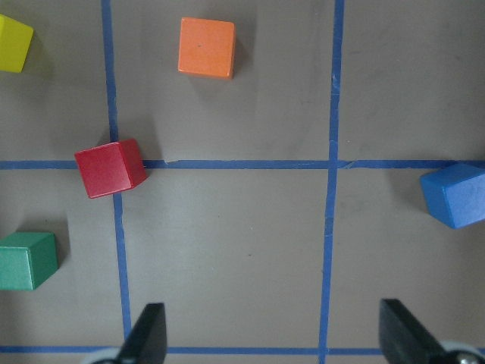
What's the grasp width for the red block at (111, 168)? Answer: 63 millimetres
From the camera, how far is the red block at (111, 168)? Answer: 350 millimetres
